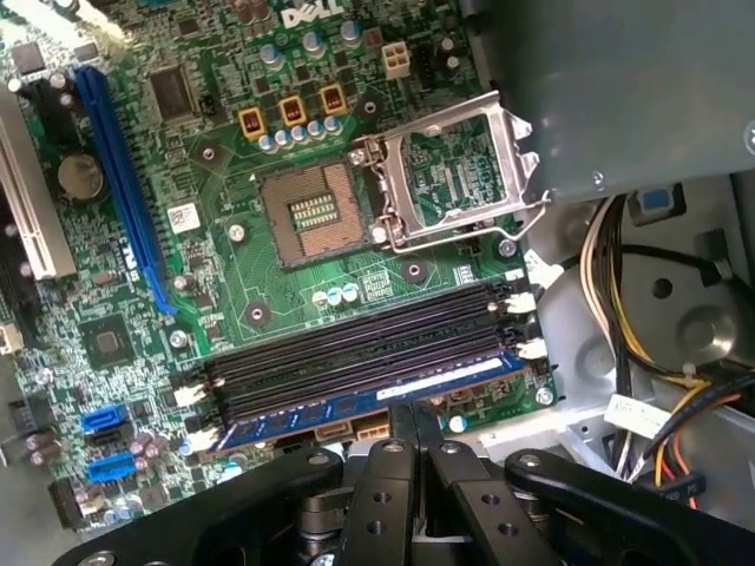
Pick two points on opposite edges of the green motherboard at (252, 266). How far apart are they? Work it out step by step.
Real size ~ 20.6 cm
Endpoints: (76, 266), (524, 266)
Apparent size = 524 - 76 = 448 px
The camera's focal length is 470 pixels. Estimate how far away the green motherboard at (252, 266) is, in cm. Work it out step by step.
Distance = focal length * real size / apparent size = 470 * 20.6 / 448 = 21.6 cm
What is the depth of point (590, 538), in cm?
9.5
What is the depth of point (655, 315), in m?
0.225
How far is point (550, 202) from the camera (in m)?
0.182
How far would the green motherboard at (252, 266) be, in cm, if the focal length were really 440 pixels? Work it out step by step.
Distance = focal length * real size / apparent size = 440 * 20.6 / 448 = 20.2 cm
